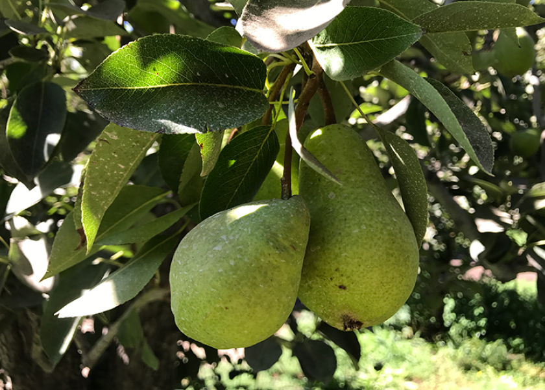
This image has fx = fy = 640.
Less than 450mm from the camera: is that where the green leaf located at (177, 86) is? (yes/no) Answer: yes
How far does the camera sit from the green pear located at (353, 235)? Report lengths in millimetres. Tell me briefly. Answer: 312mm or so.
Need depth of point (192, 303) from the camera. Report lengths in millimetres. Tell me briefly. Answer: Maybe 296mm.
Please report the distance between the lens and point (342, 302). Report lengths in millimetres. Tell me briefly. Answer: Roughly 311mm.
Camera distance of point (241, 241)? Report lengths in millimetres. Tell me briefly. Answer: 296mm from the camera.
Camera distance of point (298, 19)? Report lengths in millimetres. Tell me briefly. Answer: Looks like 277mm.
